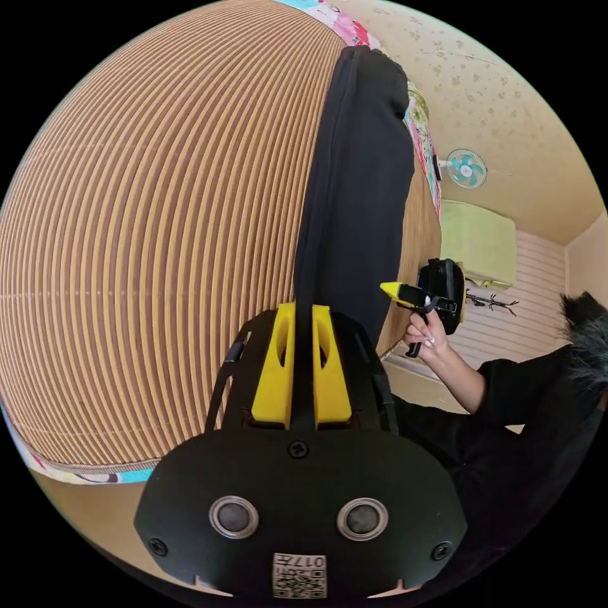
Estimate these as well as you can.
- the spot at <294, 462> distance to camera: 1.6 inches.
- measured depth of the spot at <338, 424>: 2.3 inches.
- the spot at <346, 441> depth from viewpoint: 1.8 inches.
